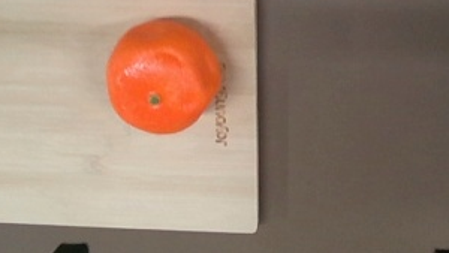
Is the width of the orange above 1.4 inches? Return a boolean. True
